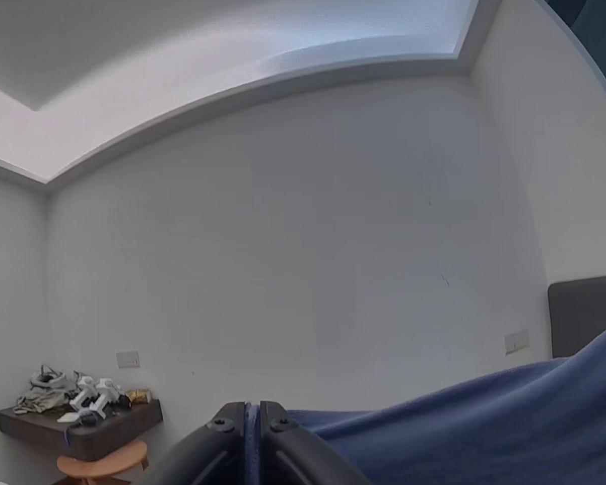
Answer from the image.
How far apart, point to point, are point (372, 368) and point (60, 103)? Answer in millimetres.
2448 mm
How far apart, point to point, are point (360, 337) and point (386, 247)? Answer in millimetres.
451 mm
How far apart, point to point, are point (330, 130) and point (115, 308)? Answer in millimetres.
1648 mm
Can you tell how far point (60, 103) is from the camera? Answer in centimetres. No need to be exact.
128 cm
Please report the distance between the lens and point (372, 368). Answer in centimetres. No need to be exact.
127 cm
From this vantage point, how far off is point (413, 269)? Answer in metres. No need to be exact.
1.35 m
